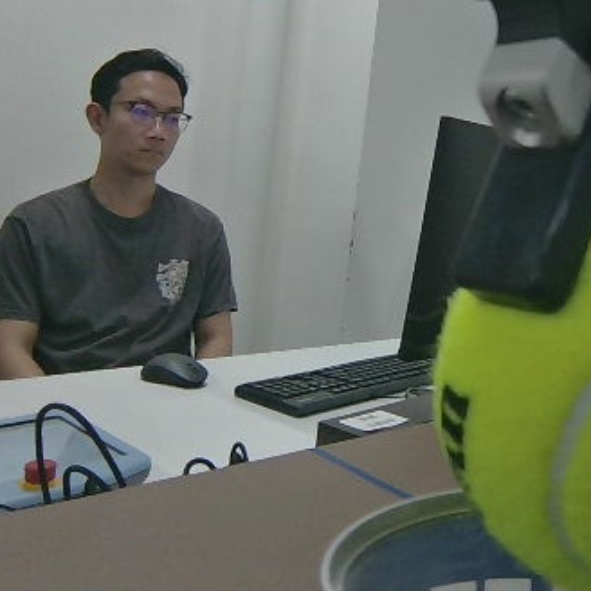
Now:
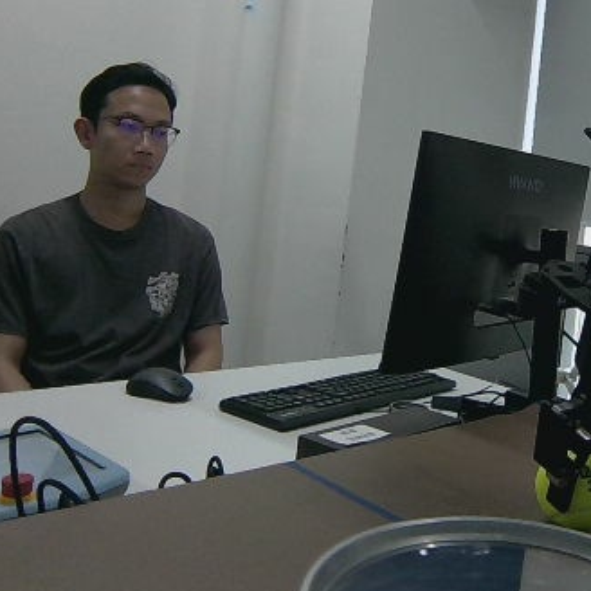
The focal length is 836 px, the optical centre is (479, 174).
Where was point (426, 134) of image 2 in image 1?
[444, 119]
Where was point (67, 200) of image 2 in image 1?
[77, 186]
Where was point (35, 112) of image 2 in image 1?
[42, 98]
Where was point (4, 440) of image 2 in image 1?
[27, 426]
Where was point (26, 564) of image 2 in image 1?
[59, 551]
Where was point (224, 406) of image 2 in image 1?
[239, 392]
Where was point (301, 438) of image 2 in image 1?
[321, 424]
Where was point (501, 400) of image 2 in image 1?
hidden
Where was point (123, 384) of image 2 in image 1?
[138, 370]
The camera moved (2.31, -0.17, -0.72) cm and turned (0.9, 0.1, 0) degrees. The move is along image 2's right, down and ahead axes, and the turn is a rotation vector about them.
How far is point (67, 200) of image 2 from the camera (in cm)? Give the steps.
In image 1: (77, 186)
Lens distortion: small
Without the rotation = (77, 186) rotated by (-0.9, -0.1, 0) degrees = (75, 199)
Disparity in x = 75 - 67 = 8 px, too small to triangulate
Estimated depth: about 166.1 cm
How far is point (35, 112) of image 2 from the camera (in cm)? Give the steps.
In image 1: (42, 98)
Lens distortion: small
Without the rotation = (42, 98) rotated by (-0.9, -0.1, 0) degrees = (41, 111)
Disparity in x = 41 - 35 = 6 px, too small to triangulate
Estimated depth: about 230.2 cm
